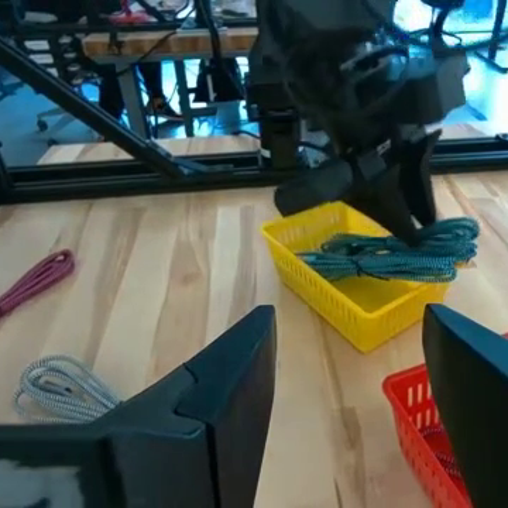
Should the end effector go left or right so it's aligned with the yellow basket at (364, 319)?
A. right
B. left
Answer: A. right
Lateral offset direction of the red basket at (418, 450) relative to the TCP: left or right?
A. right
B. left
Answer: A. right
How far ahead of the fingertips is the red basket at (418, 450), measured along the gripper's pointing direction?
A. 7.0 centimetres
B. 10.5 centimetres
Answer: B. 10.5 centimetres
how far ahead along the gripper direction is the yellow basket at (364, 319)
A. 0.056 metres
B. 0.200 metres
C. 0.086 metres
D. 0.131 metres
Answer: B. 0.200 metres
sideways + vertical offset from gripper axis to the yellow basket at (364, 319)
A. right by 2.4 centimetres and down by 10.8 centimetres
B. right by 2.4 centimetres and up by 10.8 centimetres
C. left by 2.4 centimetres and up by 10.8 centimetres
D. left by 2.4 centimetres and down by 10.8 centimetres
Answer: A. right by 2.4 centimetres and down by 10.8 centimetres
